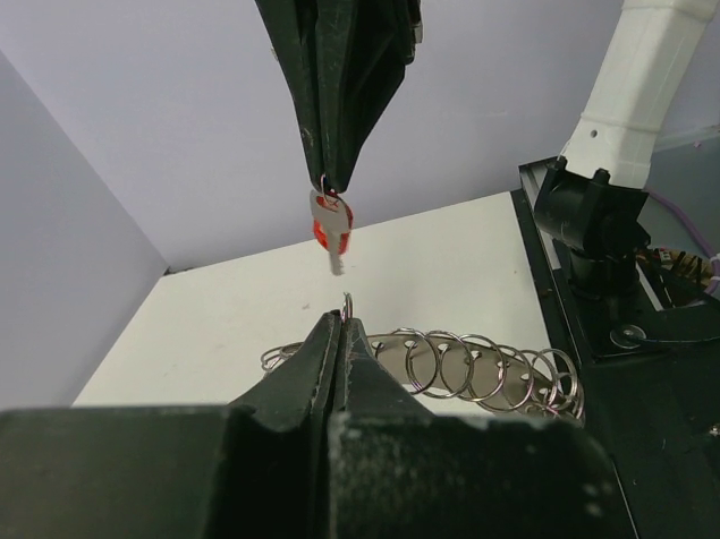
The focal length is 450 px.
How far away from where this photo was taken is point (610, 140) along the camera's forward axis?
14.73 inches

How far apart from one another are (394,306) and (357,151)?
399 millimetres

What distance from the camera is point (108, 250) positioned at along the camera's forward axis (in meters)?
0.821

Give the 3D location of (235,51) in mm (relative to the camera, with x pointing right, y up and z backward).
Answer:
(-188, 329, -669)

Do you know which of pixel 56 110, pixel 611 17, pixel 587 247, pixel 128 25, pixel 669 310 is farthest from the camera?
pixel 56 110

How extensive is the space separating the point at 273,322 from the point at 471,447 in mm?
642

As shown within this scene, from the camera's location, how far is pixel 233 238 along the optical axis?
897 mm

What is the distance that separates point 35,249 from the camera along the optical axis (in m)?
0.689

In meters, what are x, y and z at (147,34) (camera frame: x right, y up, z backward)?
(-0.319, 0.354, -0.666)

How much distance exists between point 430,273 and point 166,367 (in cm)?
41.9

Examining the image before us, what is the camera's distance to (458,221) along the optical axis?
0.688 metres

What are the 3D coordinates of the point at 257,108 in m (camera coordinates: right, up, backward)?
(-0.165, 0.261, -0.721)

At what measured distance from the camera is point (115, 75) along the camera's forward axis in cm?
71.0

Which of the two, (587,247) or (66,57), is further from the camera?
(66,57)

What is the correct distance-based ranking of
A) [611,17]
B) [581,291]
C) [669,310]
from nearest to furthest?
1. [669,310]
2. [581,291]
3. [611,17]

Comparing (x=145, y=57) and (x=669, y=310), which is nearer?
(x=669, y=310)

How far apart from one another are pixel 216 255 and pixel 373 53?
31.39 inches

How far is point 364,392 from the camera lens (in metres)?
0.084

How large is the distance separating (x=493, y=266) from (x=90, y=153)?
736mm

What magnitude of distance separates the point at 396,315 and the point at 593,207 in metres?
0.271

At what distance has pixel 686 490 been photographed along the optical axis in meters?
0.322

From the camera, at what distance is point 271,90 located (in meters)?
0.700

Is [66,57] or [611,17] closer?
[611,17]
